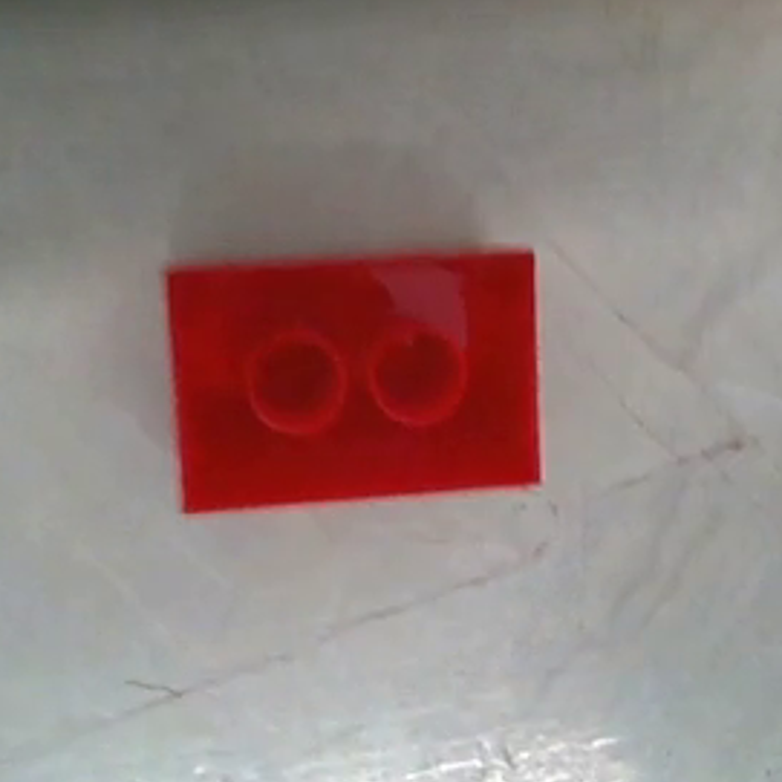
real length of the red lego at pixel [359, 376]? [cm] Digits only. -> 4.8
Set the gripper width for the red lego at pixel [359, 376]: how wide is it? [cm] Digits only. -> 3.2
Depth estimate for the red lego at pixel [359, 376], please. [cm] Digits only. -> 14.9
